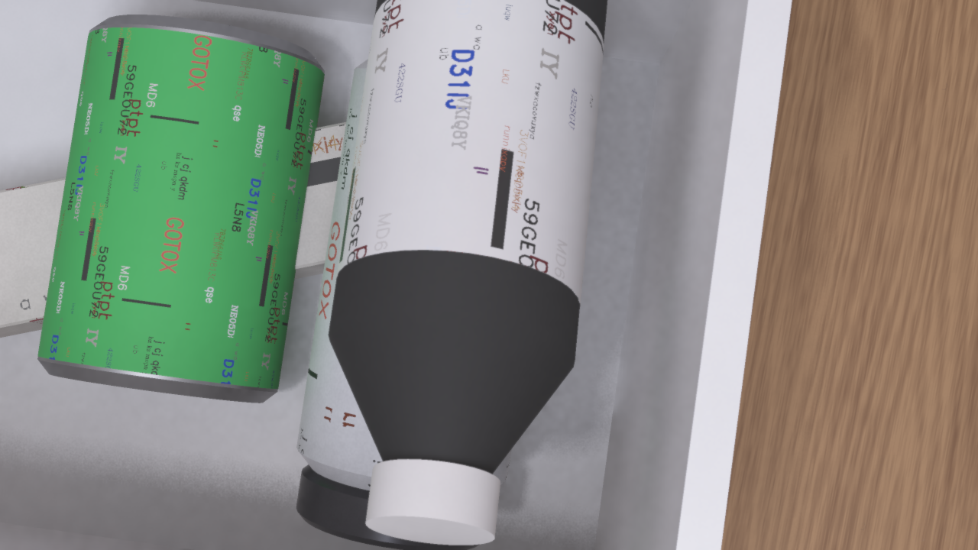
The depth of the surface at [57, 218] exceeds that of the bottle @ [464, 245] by 14.2 cm.
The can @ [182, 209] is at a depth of 47.4 cm.
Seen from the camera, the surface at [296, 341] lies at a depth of 54.5 cm.
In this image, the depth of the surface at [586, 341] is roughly 54.4 cm.
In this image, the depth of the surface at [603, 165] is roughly 54.8 cm.
